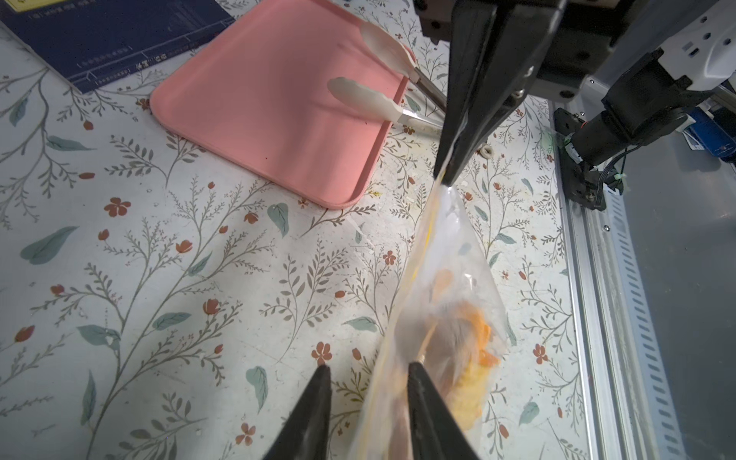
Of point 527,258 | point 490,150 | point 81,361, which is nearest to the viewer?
point 81,361

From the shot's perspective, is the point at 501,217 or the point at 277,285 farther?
the point at 501,217

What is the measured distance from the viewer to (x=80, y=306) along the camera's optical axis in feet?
0.580

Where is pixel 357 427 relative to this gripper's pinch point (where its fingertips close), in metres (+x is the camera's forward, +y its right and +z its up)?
(0.099, -0.008, -0.090)

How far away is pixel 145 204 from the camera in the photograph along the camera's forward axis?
21.4cm

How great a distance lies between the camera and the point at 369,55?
0.382 m

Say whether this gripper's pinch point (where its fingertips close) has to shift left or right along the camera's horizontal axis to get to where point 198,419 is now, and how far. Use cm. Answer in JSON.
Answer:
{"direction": "left", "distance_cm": 11.3}

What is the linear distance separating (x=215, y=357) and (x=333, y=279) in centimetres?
10.3

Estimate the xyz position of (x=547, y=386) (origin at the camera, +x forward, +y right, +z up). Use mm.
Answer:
(256, 179, -146)

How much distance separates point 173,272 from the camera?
201 mm

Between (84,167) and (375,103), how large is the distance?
271 mm

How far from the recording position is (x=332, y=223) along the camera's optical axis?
25.8cm

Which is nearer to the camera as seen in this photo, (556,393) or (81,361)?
(81,361)

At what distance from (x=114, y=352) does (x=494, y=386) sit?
0.993ft

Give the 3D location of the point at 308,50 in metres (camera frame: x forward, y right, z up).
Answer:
(0.347, -0.080, 0.227)

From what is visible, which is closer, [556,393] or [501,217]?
[556,393]

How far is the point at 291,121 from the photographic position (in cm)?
29.0

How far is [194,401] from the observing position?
0.573 ft

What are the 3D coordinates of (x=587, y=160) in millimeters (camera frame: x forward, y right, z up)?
(411, 351, 105)

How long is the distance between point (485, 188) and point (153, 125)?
0.377 meters

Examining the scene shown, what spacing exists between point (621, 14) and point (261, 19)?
38.4 cm

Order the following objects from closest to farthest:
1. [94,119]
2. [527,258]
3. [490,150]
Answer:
[94,119] < [527,258] < [490,150]

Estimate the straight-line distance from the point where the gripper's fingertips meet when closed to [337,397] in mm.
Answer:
129

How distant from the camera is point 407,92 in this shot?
37.8cm

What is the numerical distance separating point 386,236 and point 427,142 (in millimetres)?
152

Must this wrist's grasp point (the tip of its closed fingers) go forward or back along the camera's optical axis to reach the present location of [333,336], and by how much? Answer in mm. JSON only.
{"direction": "forward", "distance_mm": 121}

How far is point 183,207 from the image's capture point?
0.222 m
